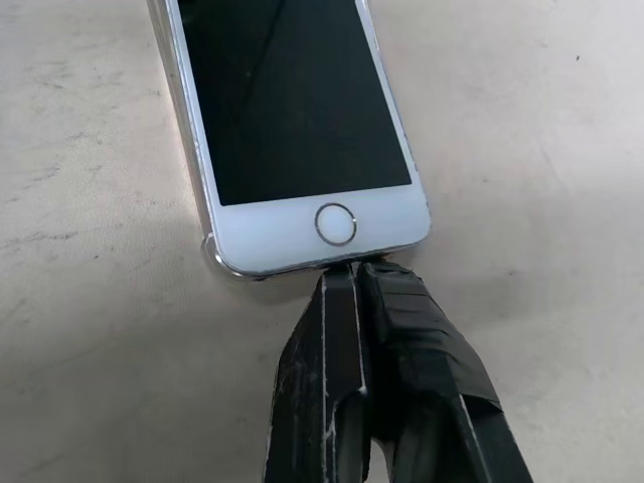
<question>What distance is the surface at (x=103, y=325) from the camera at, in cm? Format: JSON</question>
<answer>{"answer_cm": 8.4}</answer>
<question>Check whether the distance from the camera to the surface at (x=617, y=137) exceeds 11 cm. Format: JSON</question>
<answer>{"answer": true}</answer>
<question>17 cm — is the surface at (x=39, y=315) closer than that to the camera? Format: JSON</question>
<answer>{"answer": true}</answer>
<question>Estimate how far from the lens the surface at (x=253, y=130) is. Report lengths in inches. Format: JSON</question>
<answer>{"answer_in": 3.7}</answer>
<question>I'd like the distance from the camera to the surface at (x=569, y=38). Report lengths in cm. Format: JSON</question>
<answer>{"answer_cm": 16.3}</answer>
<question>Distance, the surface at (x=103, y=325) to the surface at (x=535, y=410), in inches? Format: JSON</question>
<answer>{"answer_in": 4.7}</answer>
